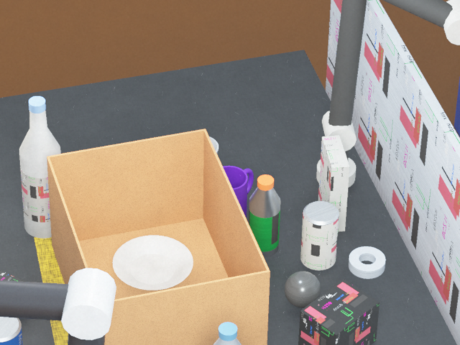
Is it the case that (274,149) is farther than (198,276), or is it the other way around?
(274,149)

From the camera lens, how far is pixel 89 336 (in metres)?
3.041

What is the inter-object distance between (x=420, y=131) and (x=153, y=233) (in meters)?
0.544

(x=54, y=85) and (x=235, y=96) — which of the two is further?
(x=54, y=85)

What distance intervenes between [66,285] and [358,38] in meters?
0.847

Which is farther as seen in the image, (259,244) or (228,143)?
(228,143)

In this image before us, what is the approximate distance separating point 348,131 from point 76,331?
899 millimetres

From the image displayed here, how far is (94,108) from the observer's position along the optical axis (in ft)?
13.141

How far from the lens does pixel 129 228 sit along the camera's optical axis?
12.167 ft

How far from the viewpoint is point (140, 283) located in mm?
3595

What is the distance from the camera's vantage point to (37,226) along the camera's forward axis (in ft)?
12.079

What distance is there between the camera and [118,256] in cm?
363.4

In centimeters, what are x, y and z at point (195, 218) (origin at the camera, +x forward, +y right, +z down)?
(374.2, -6.6, 8.8)

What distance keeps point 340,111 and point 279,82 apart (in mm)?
394

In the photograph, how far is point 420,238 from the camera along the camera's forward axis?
12.471 feet

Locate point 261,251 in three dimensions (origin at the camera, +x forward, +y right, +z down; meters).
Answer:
(3.660, 0.060, 0.148)

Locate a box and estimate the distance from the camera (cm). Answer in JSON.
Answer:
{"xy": [334, 176], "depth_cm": 363.6}

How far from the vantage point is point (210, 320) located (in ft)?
11.005
